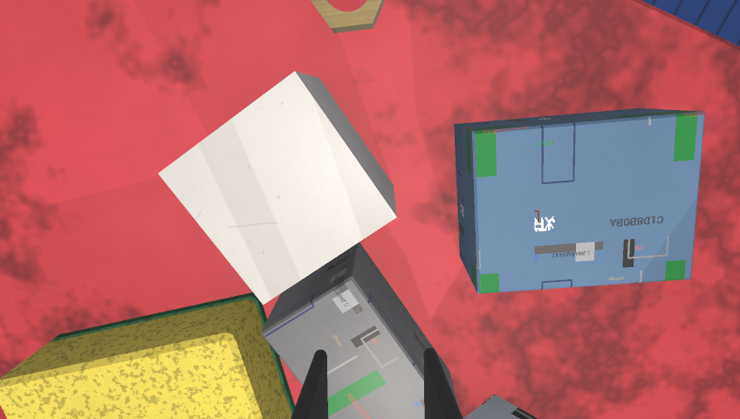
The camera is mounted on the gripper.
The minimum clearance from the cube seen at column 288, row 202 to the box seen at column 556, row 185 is 2.5 centimeters.
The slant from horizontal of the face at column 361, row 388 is 0°.
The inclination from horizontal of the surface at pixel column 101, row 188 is 0°.
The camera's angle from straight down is 14°.
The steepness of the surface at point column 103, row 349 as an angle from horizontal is 90°.
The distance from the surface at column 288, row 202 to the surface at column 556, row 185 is 8.4 centimeters.
